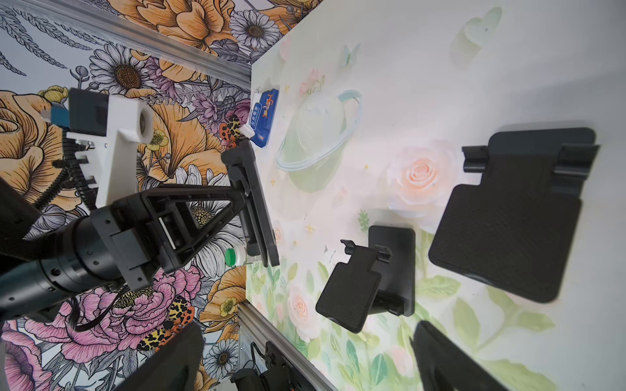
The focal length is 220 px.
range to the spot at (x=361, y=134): 37 cm
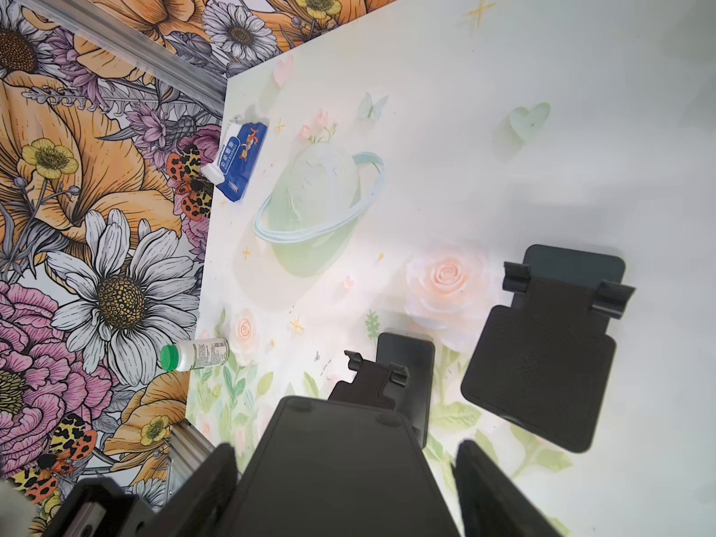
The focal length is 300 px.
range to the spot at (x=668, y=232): 24 cm
